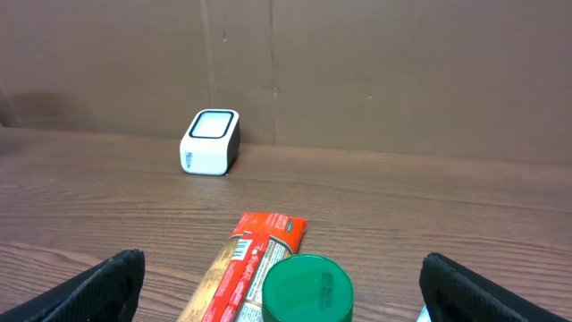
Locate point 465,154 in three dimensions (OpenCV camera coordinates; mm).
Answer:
(356, -11, 563)

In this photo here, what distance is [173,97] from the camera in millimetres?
665

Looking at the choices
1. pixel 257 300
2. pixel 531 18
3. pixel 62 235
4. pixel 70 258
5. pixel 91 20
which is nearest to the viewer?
pixel 257 300

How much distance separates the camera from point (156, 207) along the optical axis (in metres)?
0.440

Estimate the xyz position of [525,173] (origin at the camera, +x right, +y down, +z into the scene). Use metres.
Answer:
(0.425, 0.025, 0.503)

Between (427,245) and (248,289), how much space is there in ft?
0.753

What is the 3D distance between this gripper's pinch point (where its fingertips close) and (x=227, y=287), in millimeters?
184

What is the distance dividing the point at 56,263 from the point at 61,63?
0.580 m

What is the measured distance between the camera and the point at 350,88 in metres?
0.563

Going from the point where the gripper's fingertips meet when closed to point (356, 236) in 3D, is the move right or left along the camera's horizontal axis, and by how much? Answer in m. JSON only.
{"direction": "right", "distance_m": 0.093}

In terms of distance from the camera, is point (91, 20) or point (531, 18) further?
point (91, 20)

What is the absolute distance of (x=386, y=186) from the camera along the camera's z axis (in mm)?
478

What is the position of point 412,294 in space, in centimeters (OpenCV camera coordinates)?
(13.0, 13.6, 29.1)

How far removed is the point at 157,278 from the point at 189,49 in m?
0.470

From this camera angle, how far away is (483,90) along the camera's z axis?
51.0 cm

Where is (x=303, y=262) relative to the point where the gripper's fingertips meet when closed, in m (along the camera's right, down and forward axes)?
(0.016, 0.044, 0.129)

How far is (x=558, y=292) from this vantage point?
28.9cm

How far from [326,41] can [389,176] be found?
0.892 feet

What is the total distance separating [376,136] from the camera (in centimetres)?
59.0

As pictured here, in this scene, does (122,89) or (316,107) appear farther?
(122,89)

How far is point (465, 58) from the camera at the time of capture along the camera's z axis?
49.6 cm

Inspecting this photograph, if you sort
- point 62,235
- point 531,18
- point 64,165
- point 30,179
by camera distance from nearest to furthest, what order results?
point 62,235 < point 531,18 < point 30,179 < point 64,165

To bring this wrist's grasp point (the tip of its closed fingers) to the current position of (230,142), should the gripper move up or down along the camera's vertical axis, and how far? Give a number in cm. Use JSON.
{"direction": "up", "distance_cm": 6.6}

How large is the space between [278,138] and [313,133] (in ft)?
0.259

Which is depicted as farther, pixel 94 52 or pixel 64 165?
pixel 94 52

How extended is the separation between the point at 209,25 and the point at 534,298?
0.636m

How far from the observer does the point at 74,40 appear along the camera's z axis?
2.189ft
